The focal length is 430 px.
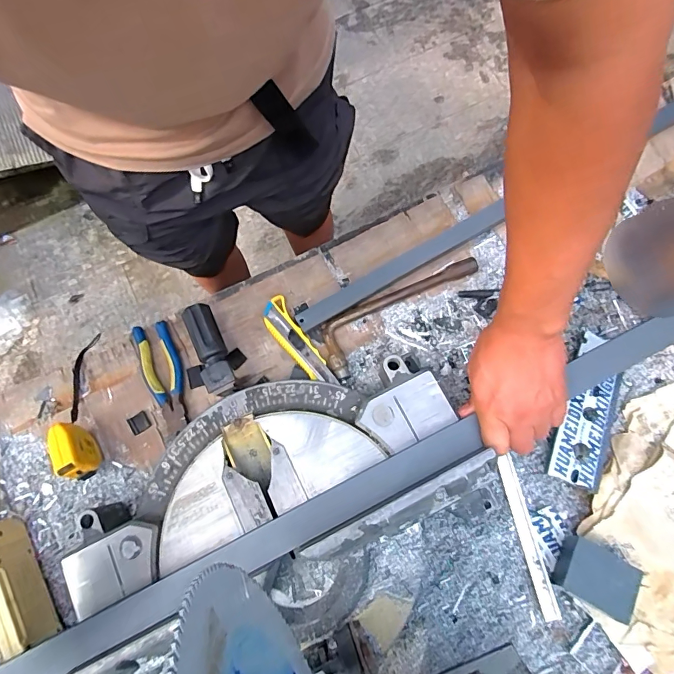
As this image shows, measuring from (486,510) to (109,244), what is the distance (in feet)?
4.691

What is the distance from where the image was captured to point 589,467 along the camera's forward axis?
0.540 m

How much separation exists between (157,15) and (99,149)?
1.111 ft

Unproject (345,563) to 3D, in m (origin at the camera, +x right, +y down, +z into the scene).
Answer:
(0.009, 0.237, 0.453)

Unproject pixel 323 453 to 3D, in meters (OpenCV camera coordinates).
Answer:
(-0.016, 0.136, 0.505)

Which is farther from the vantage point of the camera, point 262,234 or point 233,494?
point 262,234

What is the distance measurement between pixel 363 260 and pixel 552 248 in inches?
12.86

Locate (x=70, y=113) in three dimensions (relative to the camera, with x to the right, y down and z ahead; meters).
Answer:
(-0.305, -0.256, 0.497)

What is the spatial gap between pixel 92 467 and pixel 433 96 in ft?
5.266

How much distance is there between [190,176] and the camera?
0.590 meters

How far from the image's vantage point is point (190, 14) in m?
0.259

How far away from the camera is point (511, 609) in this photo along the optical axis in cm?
51.8

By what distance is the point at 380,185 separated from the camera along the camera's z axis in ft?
4.855

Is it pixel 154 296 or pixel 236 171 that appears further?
pixel 154 296

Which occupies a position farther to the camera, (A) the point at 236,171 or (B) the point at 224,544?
(A) the point at 236,171

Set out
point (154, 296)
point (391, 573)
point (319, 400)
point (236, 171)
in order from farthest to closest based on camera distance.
point (154, 296) > point (236, 171) > point (319, 400) > point (391, 573)

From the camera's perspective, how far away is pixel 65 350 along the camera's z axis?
4.528 ft

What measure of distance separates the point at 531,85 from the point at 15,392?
70.7cm

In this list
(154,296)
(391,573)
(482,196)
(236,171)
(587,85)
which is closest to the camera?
(587,85)

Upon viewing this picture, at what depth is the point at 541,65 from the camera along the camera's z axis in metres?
0.274

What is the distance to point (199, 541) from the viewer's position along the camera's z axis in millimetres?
481

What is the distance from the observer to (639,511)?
0.541 meters

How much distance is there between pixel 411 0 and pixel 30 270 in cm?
173.7
